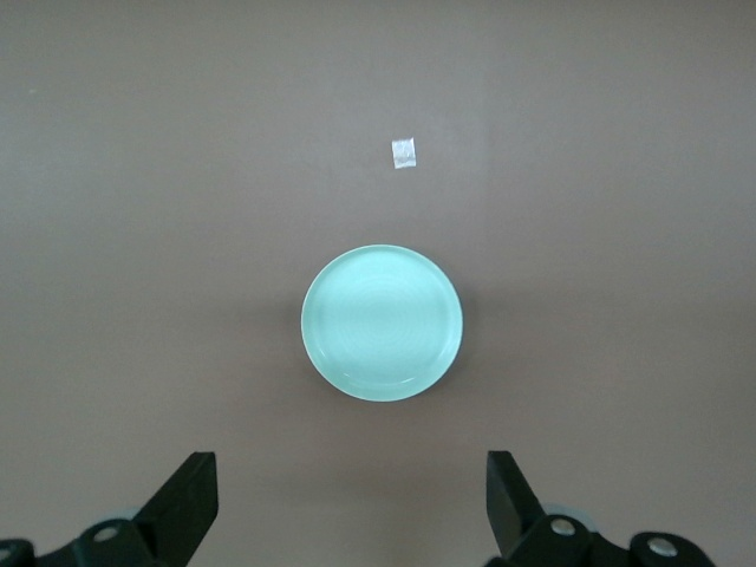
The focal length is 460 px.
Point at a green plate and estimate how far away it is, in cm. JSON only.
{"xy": [382, 312], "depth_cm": 53.7}
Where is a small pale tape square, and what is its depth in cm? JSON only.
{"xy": [403, 148], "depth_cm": 50.7}
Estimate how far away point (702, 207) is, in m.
0.509
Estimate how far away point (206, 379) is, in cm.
56.0
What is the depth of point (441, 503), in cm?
58.0
